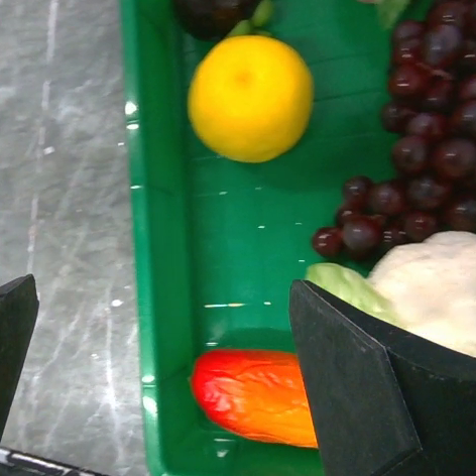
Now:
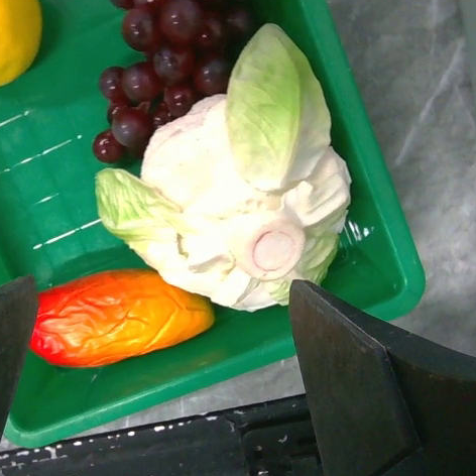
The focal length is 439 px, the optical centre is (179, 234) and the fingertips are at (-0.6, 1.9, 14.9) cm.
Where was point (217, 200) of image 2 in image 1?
[445, 332]
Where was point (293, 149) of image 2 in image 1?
out of view
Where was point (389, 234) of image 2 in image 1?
out of view
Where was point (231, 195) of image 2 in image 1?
[462, 332]
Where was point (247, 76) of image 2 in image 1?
out of view
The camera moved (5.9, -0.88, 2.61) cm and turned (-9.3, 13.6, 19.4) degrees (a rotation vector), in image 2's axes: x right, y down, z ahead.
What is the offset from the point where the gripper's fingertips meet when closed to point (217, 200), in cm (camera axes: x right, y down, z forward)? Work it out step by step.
Match in image 1: (445, 332)
Lens distortion: small
Corrected for the turn = (445, 332) rotated by (9.3, -13.6, -19.4) degrees = (322, 187)
Disparity in x = 322 - 217 = 105 px
Pixels from centre = 322 - 179 = 143 px
Depth = (focal length * move right - pixels from centre * move ahead) / disparity = (439 * 5.9 - 143 * 2.61) / 105 = (2590.1 - 373.23) / 105 = 2216.87 / 105 = 21.1 cm
Right of the camera = (x - centre x) * depth / focal length = (217 - 179) * 21.1 / 439 = 1.8 cm
Down from the camera = (y - centre y) * depth / focal length = (200 - 234) * 21.1 / 439 = -1.6 cm
From the fingertips = (right, down, depth) - fingertips = (1.8, -1.6, 21.1) - (-0.6, 1.9, 14.9) = (2.4, -3.5, 6.2) cm
Would closing now pinch that exact spot? no
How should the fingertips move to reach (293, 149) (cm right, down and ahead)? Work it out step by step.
Match in image 1: out of view, so can't triangulate
Depth ≈ 18.8 cm
Right of the camera = (x - centre x) * depth / focal length = (293 - 179) * 18.8 / 439 = 4.9 cm
Down from the camera = (y - centre y) * depth / focal length = (149 - 234) * 18.8 / 439 = -3.6 cm
From the fingertips = (right, down, depth) - fingertips = (4.9, -3.6, 18.8) - (-0.6, 1.9, 14.9) = (5.5, -5.5, 3.9) cm
Would closing now pinch that exact spot? no
